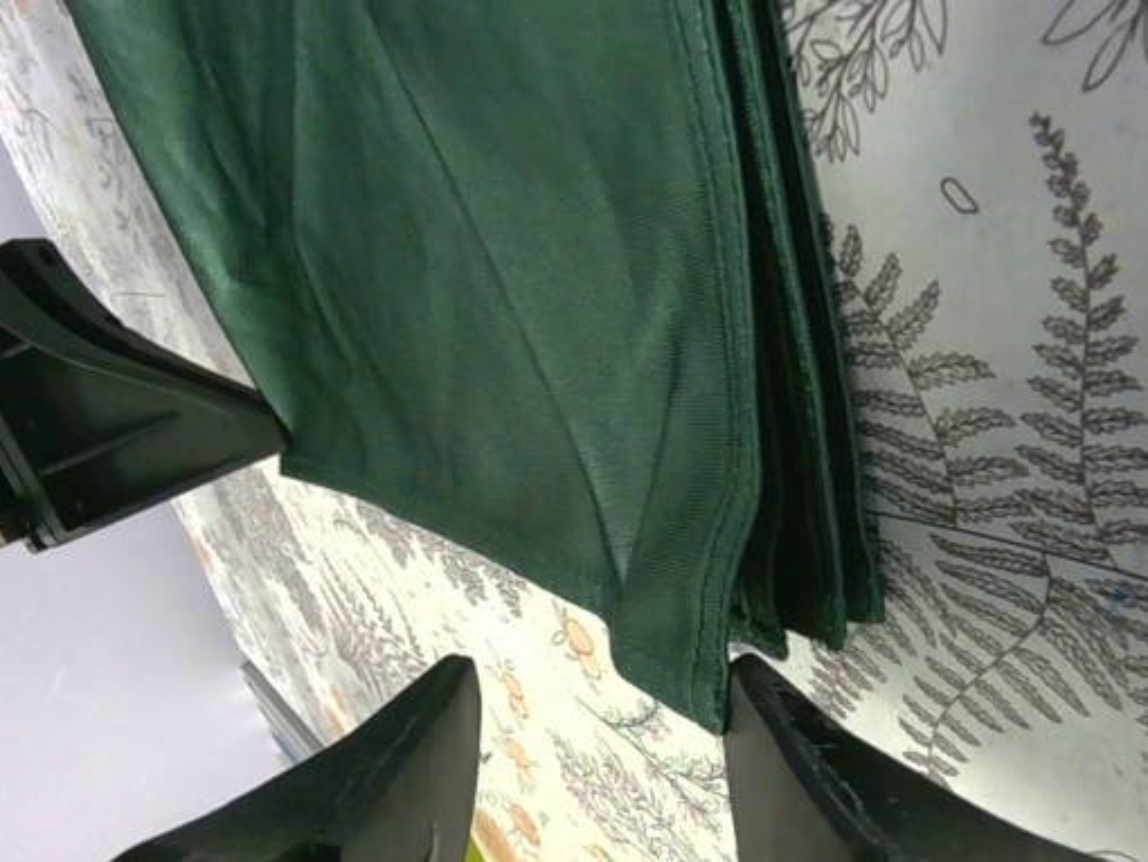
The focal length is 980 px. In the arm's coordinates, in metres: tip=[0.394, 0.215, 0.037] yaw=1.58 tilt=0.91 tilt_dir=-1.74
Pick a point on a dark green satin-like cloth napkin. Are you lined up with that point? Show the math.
Dark green satin-like cloth napkin: pixel (487, 185)
Going straight down, the gripper lands at: (669, 629)
Offset right in the image ~ -0.063 m
Offset up in the image ~ 0.050 m
Image right, in the arm's axes = (cos(yaw), sin(yaw)) = (cos(1.58), sin(1.58)) = (-0.009, 1.000)
Image up, in the arm's axes = (-sin(yaw), cos(yaw)) = (-1.000, -0.009)
Move = offset right * image right + offset up * image up = -0.063 * (-0.009, 1.000) + 0.050 * (-1.000, -0.009) = (-0.049, -0.063) m
Target = tip + move = (0.394, 0.215) + (-0.049, -0.063) = (0.345, 0.152) m
Distance to move = sqrt((-0.049)**2 + (-0.063)**2) = 0.080 m
Lined up (within 0.02 m)? 0.080 >= 0.02, so no
